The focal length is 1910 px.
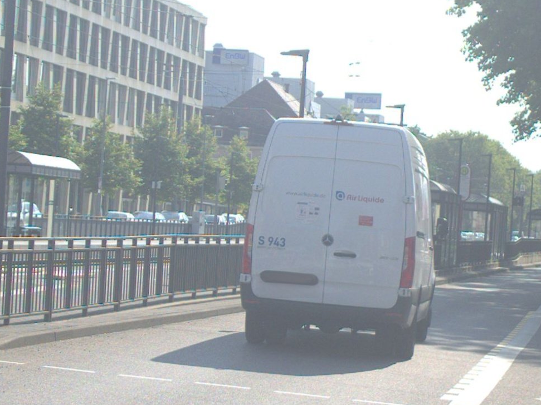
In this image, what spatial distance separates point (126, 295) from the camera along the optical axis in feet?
79.1

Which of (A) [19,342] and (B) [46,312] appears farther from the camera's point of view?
(B) [46,312]

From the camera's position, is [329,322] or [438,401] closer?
[438,401]

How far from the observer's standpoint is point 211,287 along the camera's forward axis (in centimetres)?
2848

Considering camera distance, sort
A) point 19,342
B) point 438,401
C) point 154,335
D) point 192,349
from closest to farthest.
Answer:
1. point 438,401
2. point 19,342
3. point 192,349
4. point 154,335

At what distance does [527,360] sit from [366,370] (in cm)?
391

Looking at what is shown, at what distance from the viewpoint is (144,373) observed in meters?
16.7

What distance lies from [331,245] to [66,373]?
17.5 ft

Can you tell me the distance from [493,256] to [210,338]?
177 feet

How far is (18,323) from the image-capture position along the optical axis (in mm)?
20177

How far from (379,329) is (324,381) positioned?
15.0ft

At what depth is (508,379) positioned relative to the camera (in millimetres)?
19861

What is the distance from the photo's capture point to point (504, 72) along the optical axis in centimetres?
5207

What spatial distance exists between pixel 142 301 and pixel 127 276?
5.43ft

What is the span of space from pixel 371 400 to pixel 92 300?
23.2 ft

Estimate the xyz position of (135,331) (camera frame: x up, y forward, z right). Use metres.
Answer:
(-1.48, 21.84, -1.55)

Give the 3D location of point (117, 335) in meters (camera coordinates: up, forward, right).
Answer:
(-1.46, 20.92, -1.68)

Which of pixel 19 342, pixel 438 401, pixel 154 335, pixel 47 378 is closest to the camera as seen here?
pixel 47 378

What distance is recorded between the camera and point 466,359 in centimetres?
2205

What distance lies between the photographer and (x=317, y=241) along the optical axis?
20.9m

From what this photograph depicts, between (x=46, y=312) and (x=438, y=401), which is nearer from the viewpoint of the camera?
(x=438, y=401)

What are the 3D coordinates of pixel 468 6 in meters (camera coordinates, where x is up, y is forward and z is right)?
(5.40, 53.27, 5.49)

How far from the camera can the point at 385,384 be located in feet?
59.0
